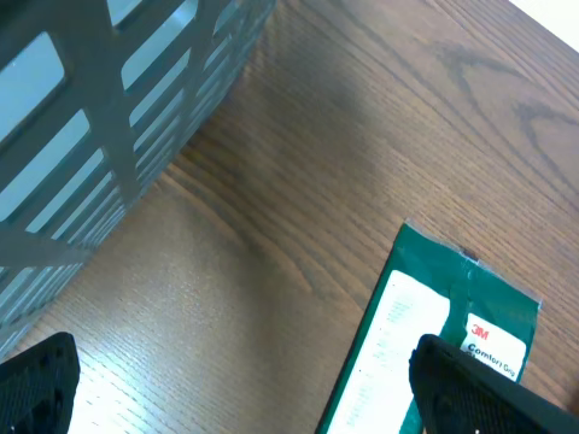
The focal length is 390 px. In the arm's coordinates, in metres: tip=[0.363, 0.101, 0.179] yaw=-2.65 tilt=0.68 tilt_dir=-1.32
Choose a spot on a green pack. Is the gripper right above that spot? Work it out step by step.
Green pack: pixel (440, 295)
Going straight down, the gripper lands at: (187, 317)
Gap right in the picture: about 0.195 m
Gap up in the picture: about 0.017 m
Picture right, in the arm's axes = (cos(yaw), sin(yaw)) = (cos(-2.65), sin(-2.65)) = (-0.882, -0.472)
Picture up, in the arm's axes = (-sin(yaw), cos(yaw)) = (0.472, -0.882)
Move = gap right * picture right + gap up * picture up = 0.195 * (-0.882, -0.472) + 0.017 * (0.472, -0.882) = (-0.164, -0.107) m
Goal = tip + move = (0.363, 0.101) + (-0.164, -0.107) = (0.199, -0.006) m
Length of the move = sqrt((-0.164)^2 + (-0.107)^2) = 0.196 m
Lined up (within 0.02 m)? 0.196 >= 0.02, so no
